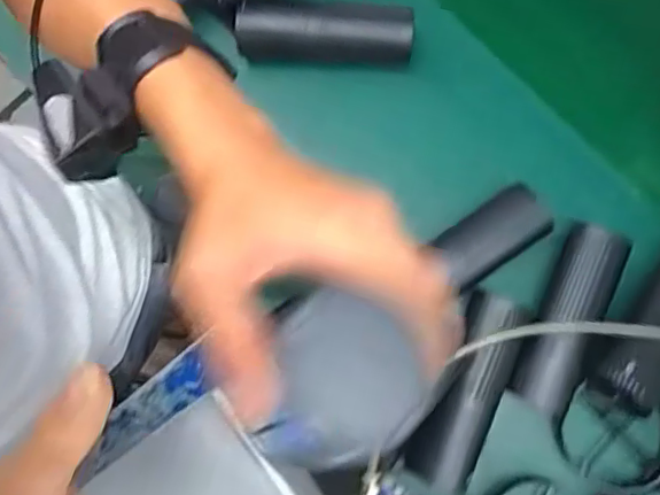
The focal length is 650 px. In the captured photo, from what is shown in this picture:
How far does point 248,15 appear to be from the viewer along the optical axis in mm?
584

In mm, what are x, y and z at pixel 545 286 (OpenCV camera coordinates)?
(191, 33, 565)

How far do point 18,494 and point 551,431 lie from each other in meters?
0.463

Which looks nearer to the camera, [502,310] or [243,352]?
[243,352]

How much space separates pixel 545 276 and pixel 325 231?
14.59 inches

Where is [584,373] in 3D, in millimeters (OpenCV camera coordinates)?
(220, 107, 557)

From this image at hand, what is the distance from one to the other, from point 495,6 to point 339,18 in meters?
0.161

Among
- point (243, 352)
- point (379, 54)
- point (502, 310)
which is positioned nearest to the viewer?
point (243, 352)

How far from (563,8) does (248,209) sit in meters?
0.477

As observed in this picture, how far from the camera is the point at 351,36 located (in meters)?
0.586

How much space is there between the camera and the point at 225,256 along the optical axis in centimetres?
25.5

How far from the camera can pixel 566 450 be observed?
0.573 metres

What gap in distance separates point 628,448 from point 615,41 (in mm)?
378

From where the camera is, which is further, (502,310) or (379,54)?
(379,54)

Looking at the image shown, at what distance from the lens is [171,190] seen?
628 millimetres

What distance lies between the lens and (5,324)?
0.400 metres

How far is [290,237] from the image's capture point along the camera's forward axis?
0.252 m

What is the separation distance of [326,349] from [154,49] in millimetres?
174

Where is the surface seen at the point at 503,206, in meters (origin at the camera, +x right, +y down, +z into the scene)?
(0.153, -0.038, 0.559)

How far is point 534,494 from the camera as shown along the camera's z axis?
573 mm

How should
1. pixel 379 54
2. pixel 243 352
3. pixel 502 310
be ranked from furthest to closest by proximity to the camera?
pixel 379 54 > pixel 502 310 > pixel 243 352

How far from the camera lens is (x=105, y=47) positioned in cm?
32.2
